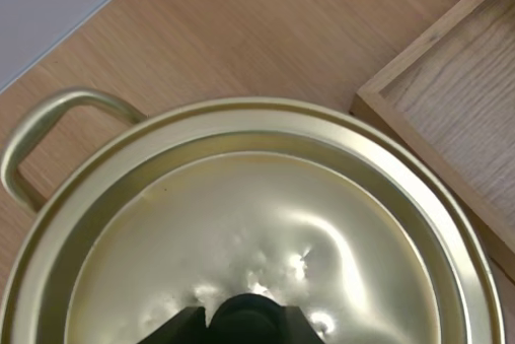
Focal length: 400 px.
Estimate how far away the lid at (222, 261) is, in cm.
13.8
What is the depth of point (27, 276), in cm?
13.6
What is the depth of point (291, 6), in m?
0.225
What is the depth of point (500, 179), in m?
0.200
